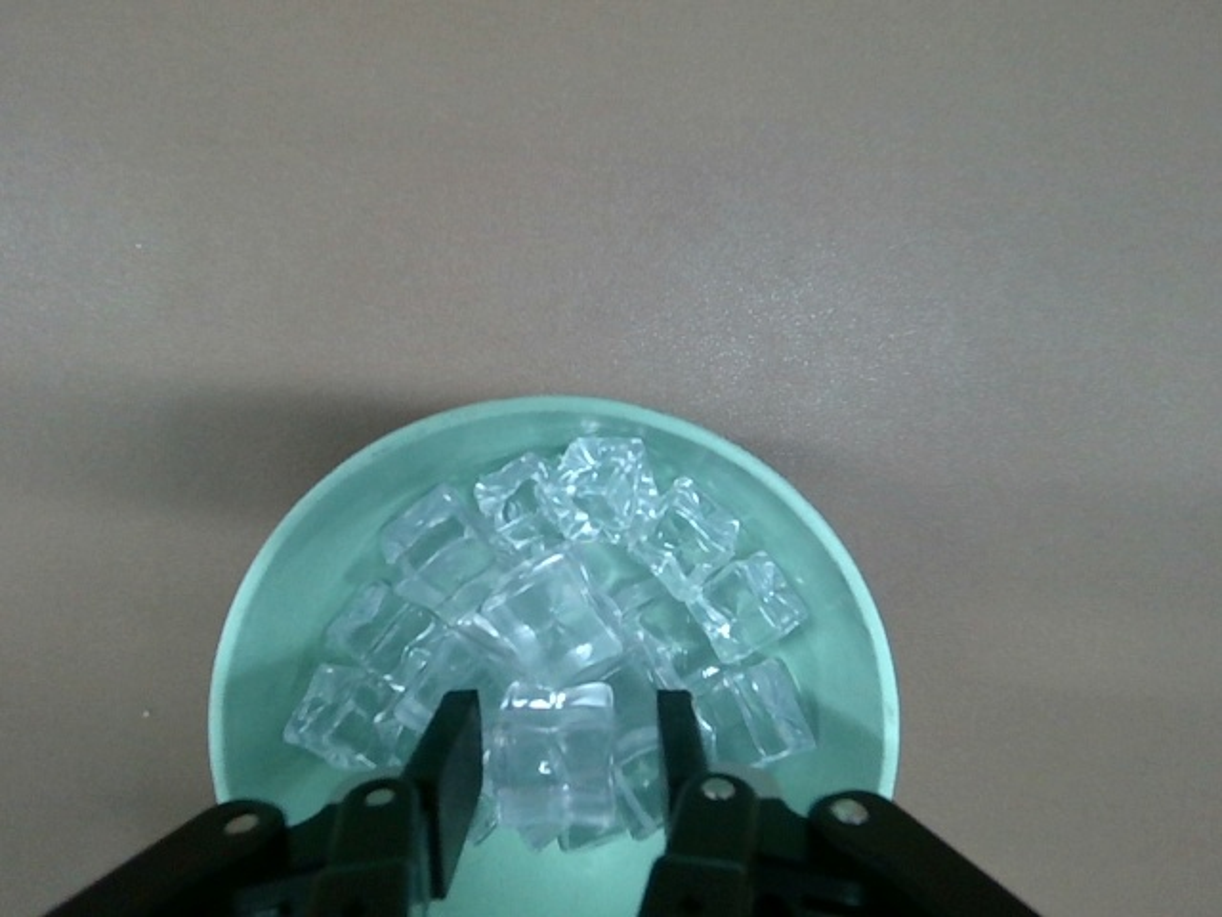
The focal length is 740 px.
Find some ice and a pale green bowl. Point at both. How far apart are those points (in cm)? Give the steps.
Ice: pixel (745, 606), depth ≈ 16.6 cm
Pale green bowl: pixel (319, 553), depth ≈ 15.6 cm
Offset across the image ≈ 9.3 cm
Depth offset = 16.6 − 15.6 = 1.0 cm
Total distance = √(offset across the image² + depth offset²) = √(9.3² + 1.0²) = 9.4 cm
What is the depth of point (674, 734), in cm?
13.6
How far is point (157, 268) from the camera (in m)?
0.186
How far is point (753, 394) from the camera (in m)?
0.189
